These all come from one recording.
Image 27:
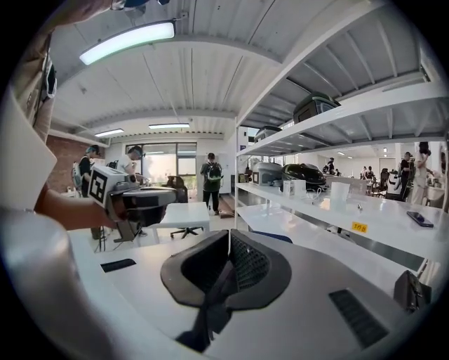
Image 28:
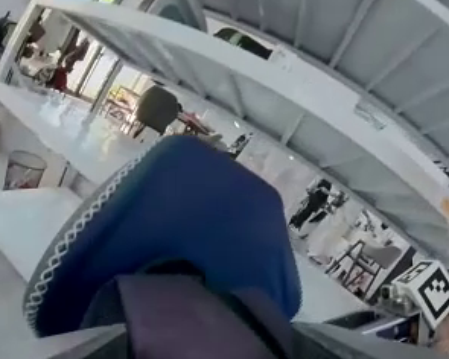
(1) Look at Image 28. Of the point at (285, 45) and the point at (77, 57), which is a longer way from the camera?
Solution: point at (77, 57)
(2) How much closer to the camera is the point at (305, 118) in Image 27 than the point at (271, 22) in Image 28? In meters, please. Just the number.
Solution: 0.41
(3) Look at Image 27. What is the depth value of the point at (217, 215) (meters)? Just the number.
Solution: 2.94
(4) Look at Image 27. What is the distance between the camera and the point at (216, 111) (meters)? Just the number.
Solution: 2.76
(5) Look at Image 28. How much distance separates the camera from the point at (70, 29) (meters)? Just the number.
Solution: 3.39
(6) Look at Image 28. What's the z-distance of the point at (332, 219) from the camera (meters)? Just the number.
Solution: 3.53
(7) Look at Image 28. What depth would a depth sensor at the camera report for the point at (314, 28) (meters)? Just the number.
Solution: 0.83
